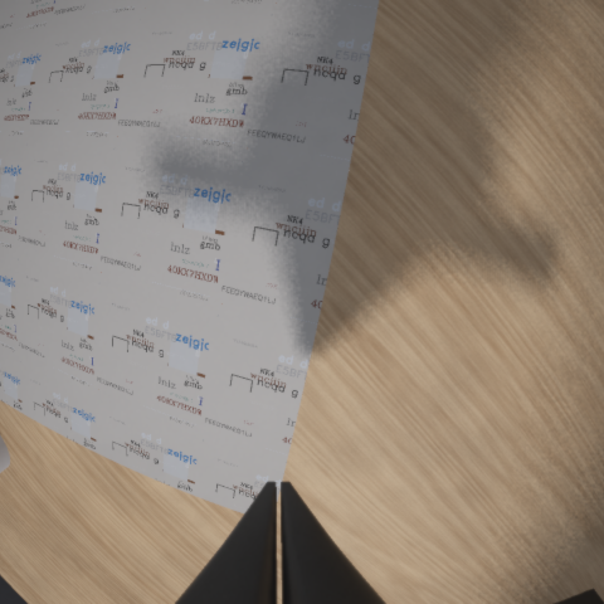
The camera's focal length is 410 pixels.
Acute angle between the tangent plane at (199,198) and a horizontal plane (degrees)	0
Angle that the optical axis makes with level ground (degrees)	73
